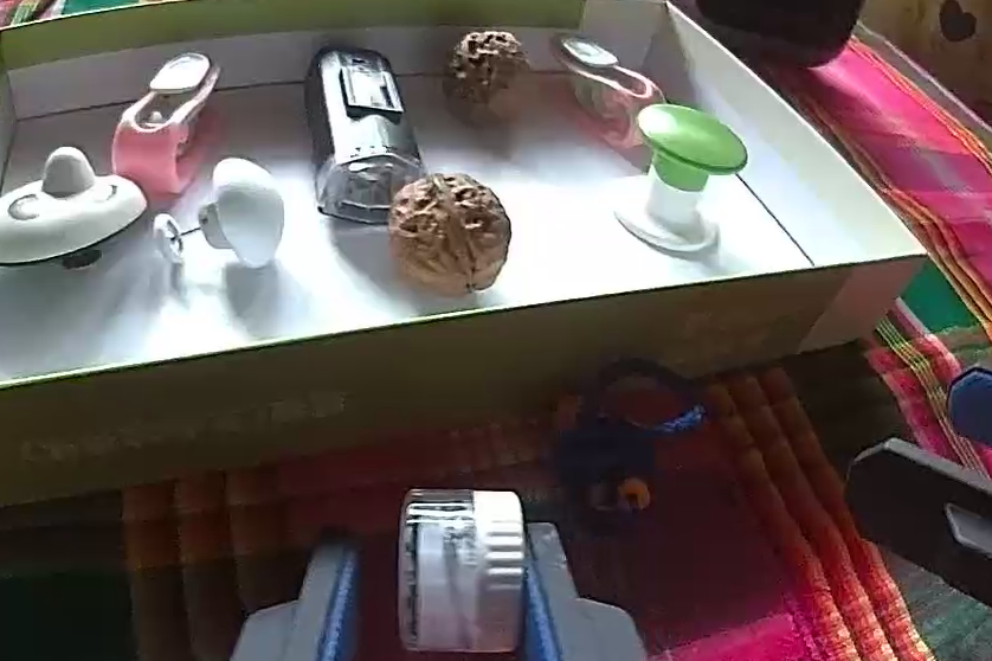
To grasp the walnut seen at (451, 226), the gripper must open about 2.7 centimetres.
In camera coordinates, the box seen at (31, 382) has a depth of 10.0 centimetres.
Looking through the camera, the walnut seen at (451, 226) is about 16.0 centimetres away.
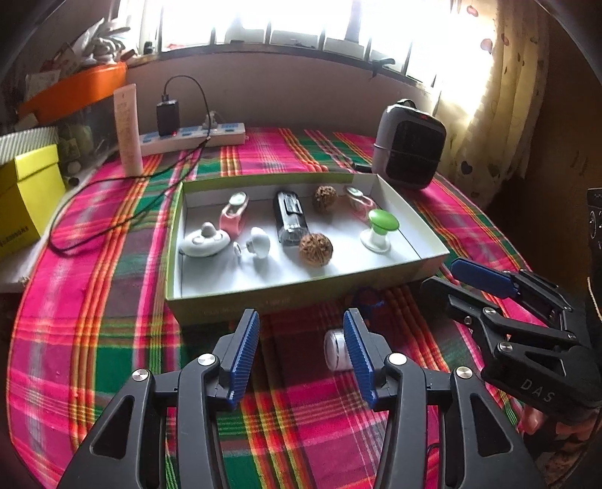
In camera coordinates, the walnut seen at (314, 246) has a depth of 18.8 centimetres.
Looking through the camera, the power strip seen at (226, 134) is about 36.3 centimetres away.
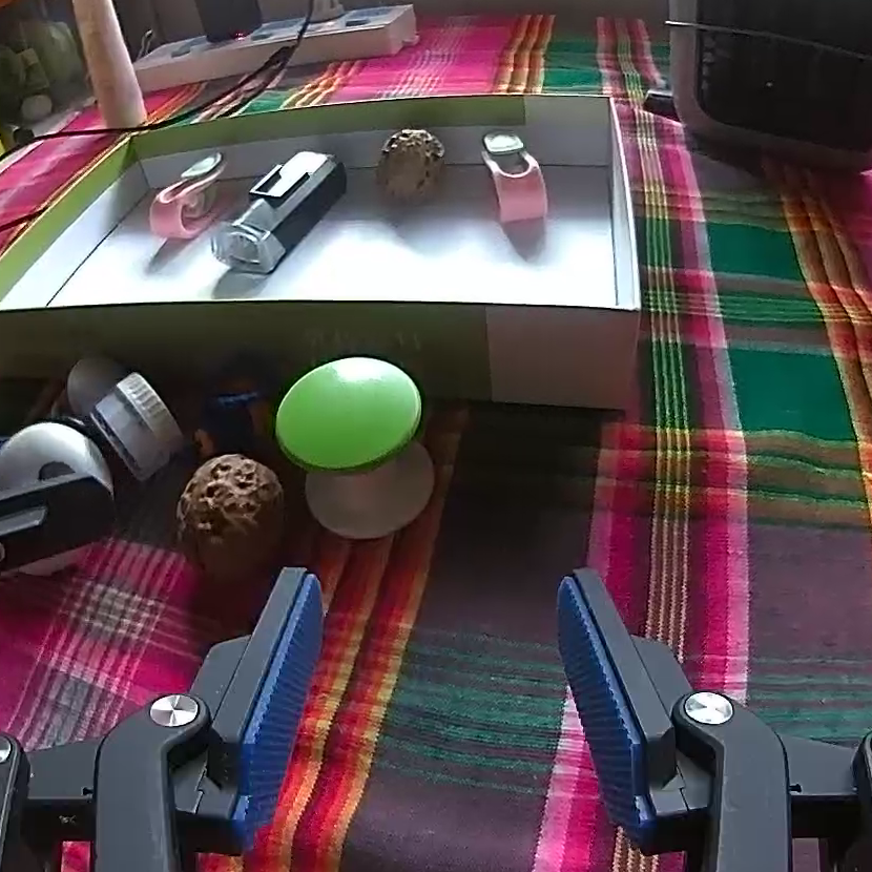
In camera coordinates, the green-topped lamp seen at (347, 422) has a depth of 14.2 centimetres.
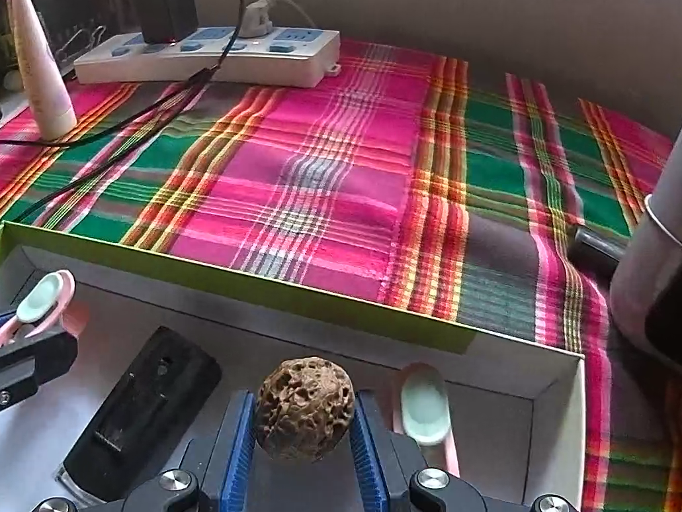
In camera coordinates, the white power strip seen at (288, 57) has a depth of 25.5 centimetres.
